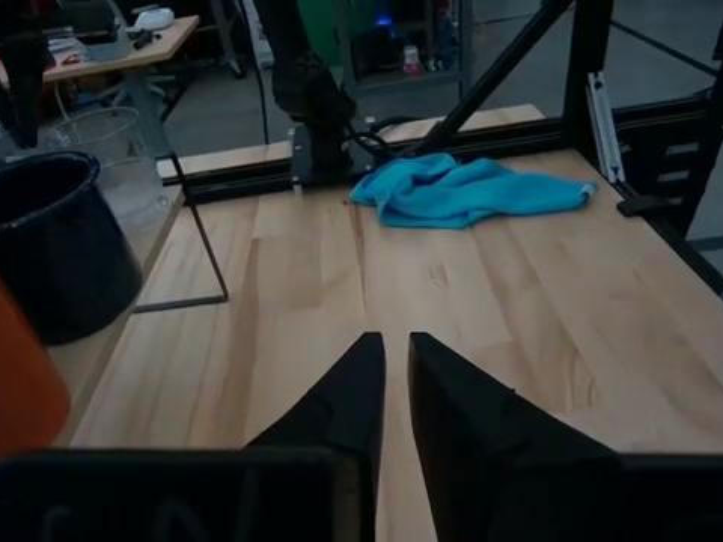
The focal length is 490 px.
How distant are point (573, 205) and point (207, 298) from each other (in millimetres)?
461

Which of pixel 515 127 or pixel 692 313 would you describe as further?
pixel 515 127

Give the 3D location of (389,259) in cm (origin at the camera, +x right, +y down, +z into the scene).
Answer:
(3.3, -1.3, 58.1)

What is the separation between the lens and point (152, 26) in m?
2.48

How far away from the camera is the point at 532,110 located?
0.86 m

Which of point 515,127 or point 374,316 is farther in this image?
point 515,127

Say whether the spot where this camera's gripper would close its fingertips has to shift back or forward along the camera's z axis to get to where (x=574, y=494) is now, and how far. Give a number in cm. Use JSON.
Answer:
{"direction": "back", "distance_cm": 6.7}

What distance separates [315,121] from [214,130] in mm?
2907

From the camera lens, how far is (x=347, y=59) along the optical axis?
10.139 ft

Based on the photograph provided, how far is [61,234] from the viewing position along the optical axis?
0.889 ft

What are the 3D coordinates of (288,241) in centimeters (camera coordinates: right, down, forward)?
(-9.6, -3.9, 64.1)

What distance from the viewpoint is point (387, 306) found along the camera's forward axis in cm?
51.6

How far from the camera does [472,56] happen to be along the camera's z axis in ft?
9.84

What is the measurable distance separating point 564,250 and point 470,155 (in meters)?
0.25

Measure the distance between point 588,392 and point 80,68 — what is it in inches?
93.12

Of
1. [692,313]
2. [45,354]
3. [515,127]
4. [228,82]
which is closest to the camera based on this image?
[45,354]

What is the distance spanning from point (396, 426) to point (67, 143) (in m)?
0.35

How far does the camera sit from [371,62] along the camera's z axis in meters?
3.27

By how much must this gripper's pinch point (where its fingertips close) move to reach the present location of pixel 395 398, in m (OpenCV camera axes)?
(0.020, 0.090, 0.312)

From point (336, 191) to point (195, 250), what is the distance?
219mm

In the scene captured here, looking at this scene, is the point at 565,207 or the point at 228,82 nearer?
the point at 565,207

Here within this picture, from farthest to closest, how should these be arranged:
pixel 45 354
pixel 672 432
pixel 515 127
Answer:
pixel 515 127
pixel 672 432
pixel 45 354

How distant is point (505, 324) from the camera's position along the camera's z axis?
475mm

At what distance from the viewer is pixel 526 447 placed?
59 mm

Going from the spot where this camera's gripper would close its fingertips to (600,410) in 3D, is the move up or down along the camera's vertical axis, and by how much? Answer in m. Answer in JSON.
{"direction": "down", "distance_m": 0.092}

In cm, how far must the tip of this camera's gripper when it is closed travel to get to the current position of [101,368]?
25.6

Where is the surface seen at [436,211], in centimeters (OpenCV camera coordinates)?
(9.5, -7.6, 62.8)
